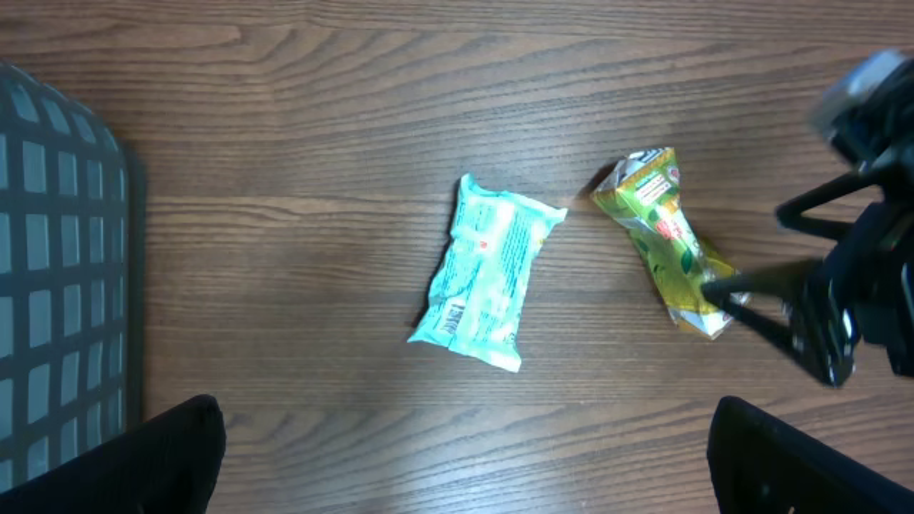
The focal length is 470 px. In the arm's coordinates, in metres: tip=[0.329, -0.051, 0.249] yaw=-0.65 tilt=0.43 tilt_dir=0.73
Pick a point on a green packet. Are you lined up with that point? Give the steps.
Green packet: pixel (636, 194)
Spot straight below the gripper: (427, 294)
Offset right in the image ≈ 0.131 m
Offset up in the image ≈ 0.069 m
Image right, in the arm's axes = (cos(yaw), sin(yaw)) = (cos(-0.65), sin(-0.65)) = (0.796, -0.605)
Image up, in the arm's axes = (-sin(yaw), cos(yaw)) = (0.605, 0.796)
Move = offset right × image right + offset up × image up = 0.131 × (0.796, -0.605) + 0.069 × (0.605, 0.796) = (0.146, -0.024) m
New position = tip + move = (0.329, -0.051) + (0.146, -0.024) = (0.475, -0.075) m
Length of the move = √(0.146² + (-0.024)²) = 0.148 m
Lined up (within 0.02 m)? 0.148 ≥ 0.02, so no
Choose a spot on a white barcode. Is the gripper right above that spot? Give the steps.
White barcode: pixel (454, 309)
Spot straight below the gripper: (427, 294)
Offset right in the image ≈ 0.019 m
Offset up in the image ≈ -0.010 m
Image right, in the arm's axes = (cos(yaw), sin(yaw)) = (cos(-0.65), sin(-0.65)) = (0.796, -0.605)
Image up, in the arm's axes = (-sin(yaw), cos(yaw)) = (0.605, 0.796)
Move = offset right × image right + offset up × image up = 0.019 × (0.796, -0.605) + (-0.010) × (0.605, 0.796) = (0.009, -0.019) m
New position = tip + move = (0.329, -0.051) + (0.009, -0.019) = (0.338, -0.070) m
Length of the move = √(0.009² + (-0.019)²) = 0.021 m
Lined up (within 0.02 m)? 0.021 ≥ 0.02, so no
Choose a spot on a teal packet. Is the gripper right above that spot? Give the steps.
Teal packet: pixel (503, 226)
Spot straight below the gripper: (427, 294)
Offset right in the image ≈ 0.052 m
Offset up in the image ≈ 0.049 m
Image right, in the arm's axes = (cos(yaw), sin(yaw)) = (cos(-0.65), sin(-0.65)) = (0.796, -0.605)
Image up, in the arm's axes = (-sin(yaw), cos(yaw)) = (0.605, 0.796)
Move = offset right × image right + offset up × image up = 0.052 × (0.796, -0.605) + 0.049 × (0.605, 0.796) = (0.071, 0.008) m
New position = tip + move = (0.329, -0.051) + (0.071, 0.008) = (0.400, -0.043) m
Length of the move = √(0.071² + 0.008²) = 0.071 m
Lined up (within 0.02 m)? 0.071 ≥ 0.02, so no
